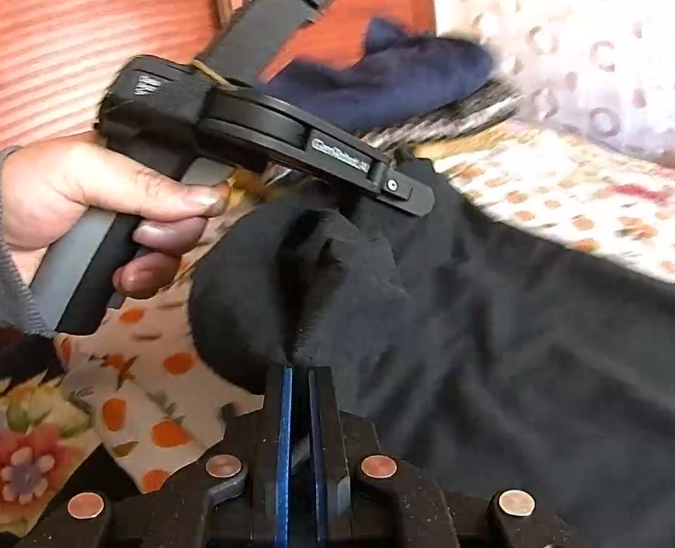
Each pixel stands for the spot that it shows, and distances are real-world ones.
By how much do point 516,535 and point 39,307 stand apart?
0.603ft

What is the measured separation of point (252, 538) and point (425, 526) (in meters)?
0.028

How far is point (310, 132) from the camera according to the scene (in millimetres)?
146

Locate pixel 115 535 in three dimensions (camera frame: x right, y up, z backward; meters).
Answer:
(-0.037, -0.045, -0.060)

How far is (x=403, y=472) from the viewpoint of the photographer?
0.077m

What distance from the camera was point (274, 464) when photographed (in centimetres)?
8.1

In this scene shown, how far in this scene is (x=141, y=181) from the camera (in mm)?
154

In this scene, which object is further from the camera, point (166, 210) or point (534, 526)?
point (166, 210)

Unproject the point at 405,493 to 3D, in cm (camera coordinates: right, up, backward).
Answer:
(1.3, -3.8, -7.1)

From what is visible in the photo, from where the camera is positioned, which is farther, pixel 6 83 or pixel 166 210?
pixel 6 83

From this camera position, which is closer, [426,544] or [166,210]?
[426,544]

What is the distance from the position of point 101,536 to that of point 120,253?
0.134m

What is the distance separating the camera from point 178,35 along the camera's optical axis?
2.383 feet

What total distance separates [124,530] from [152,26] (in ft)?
2.780

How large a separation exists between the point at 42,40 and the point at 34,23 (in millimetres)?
35

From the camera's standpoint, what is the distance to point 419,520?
0.064 metres

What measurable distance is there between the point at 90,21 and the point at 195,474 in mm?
797

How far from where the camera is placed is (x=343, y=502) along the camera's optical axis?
0.071 m

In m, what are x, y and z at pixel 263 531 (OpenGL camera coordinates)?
(-0.012, -0.043, -0.066)

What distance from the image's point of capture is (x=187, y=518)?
0.203 ft

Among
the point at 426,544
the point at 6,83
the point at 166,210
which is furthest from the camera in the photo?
the point at 6,83

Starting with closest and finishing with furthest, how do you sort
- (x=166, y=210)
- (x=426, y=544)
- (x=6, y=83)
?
(x=426, y=544)
(x=166, y=210)
(x=6, y=83)

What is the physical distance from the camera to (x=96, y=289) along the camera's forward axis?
16.9 centimetres
